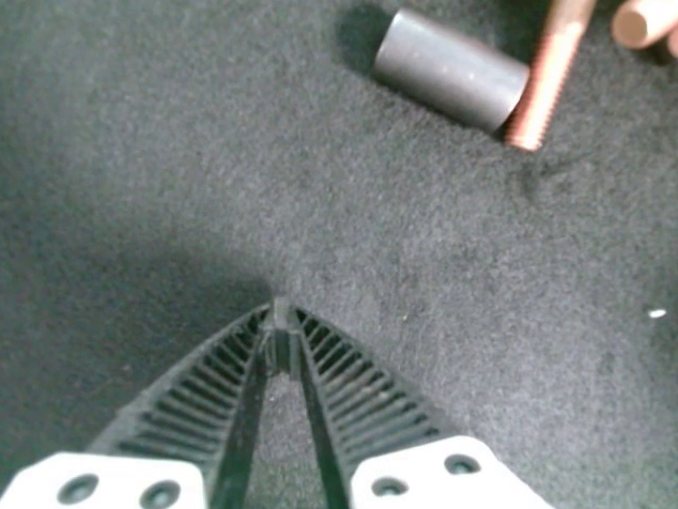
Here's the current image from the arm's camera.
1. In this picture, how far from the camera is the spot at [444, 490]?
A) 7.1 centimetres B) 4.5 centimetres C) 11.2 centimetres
A) 7.1 centimetres
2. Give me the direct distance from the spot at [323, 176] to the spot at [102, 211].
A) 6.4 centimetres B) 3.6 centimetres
A) 6.4 centimetres
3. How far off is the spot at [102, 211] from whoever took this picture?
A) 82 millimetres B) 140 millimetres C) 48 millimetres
B) 140 millimetres
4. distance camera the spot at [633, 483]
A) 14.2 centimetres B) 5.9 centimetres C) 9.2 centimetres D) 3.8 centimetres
A) 14.2 centimetres
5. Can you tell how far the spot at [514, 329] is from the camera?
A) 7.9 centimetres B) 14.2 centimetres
B) 14.2 centimetres
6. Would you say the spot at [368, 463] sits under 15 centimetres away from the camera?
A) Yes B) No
A) Yes
